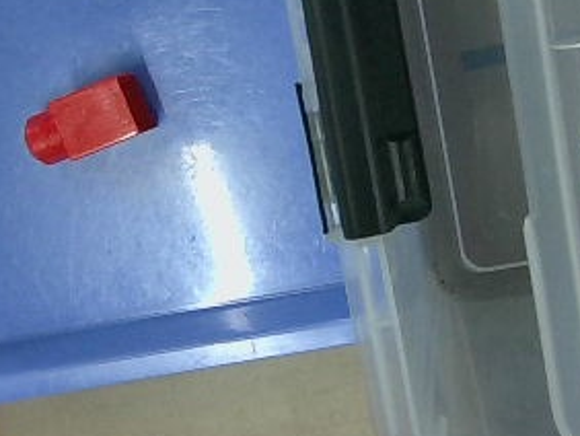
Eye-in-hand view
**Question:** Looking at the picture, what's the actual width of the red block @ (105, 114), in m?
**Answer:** 0.031 m

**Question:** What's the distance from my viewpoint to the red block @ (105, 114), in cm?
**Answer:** 47.0 cm

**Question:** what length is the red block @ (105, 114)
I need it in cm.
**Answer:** 6.2 cm

